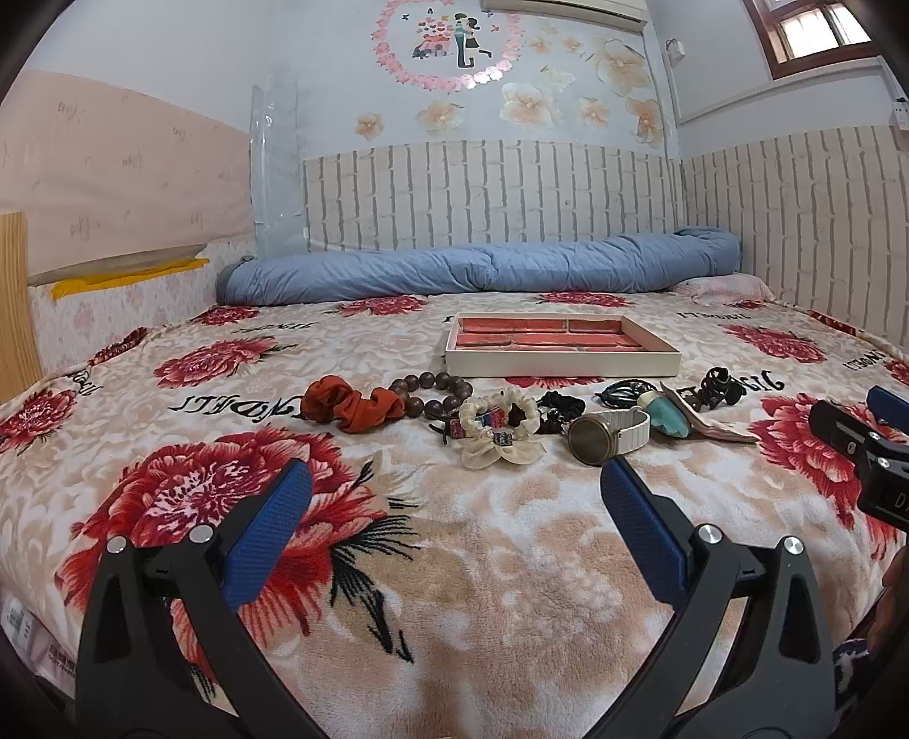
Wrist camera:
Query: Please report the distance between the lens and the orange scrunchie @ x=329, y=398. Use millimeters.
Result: 305mm
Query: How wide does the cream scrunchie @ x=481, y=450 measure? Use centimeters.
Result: 5.9cm
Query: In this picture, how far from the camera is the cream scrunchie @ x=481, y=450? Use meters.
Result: 0.258m
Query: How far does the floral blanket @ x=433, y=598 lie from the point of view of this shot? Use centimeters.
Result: 14.4cm
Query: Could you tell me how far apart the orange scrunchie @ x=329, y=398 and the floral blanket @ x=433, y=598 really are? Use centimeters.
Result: 20.8cm
